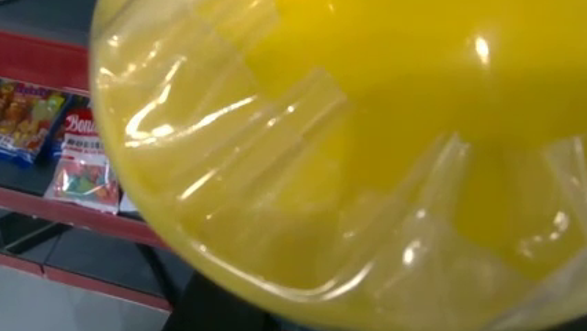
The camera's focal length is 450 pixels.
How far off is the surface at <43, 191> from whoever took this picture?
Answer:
774 millimeters
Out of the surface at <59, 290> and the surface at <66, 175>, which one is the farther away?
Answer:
The surface at <59, 290>
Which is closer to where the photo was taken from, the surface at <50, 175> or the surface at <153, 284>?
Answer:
The surface at <50, 175>
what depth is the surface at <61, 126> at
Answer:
814 millimeters
